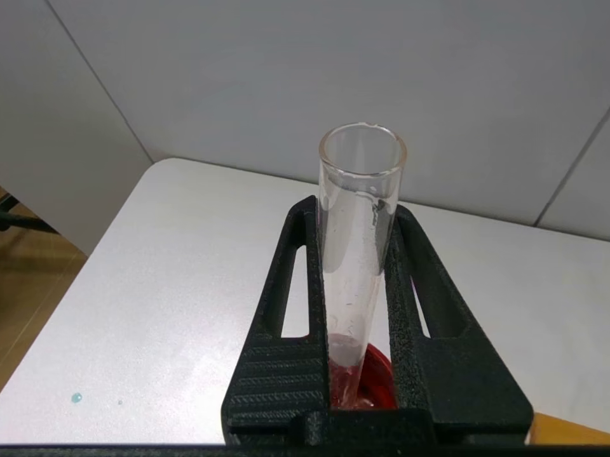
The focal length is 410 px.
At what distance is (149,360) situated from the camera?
0.34 meters

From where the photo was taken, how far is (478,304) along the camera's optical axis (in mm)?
330

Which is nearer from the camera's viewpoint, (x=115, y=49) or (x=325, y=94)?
(x=325, y=94)

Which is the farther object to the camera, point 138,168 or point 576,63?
point 138,168

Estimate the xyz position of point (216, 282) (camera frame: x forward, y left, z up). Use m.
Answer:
(0.369, 0.078, -0.049)

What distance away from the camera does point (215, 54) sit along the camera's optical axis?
31.2cm

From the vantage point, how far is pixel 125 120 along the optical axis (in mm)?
429

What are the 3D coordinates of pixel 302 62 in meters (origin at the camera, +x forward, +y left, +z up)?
(0.292, 0.002, 0.119)

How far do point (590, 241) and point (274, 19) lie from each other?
31.5cm

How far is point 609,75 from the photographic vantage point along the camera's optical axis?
0.23 meters

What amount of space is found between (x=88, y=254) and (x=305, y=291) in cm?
78.6

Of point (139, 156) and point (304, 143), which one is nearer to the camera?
point (304, 143)

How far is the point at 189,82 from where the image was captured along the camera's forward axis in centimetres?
34.7

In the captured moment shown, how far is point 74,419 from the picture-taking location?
12.55 inches

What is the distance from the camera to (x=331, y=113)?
327 mm

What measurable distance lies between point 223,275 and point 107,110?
216mm

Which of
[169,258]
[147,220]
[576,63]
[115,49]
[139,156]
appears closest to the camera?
[576,63]

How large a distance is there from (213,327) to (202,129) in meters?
0.19

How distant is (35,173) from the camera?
640 mm

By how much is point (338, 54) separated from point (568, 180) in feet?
0.65

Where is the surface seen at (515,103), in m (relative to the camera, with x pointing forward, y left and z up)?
(0.265, -0.139, 0.082)

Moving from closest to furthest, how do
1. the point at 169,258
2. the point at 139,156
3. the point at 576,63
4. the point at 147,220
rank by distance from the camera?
the point at 576,63 < the point at 169,258 < the point at 147,220 < the point at 139,156

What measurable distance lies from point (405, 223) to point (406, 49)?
0.588 feet
